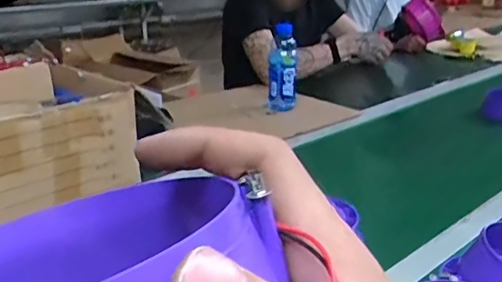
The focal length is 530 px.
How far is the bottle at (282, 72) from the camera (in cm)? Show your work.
Edge pixels: (283, 21), (281, 111)
Real size ≈ 22.0 cm
Size in the image = √((283 − 281)² + (111 − 21)²) = 90 px
Depth = focal length × real size / size in the image = 530 × 22.0 / 90 = 129.6 cm
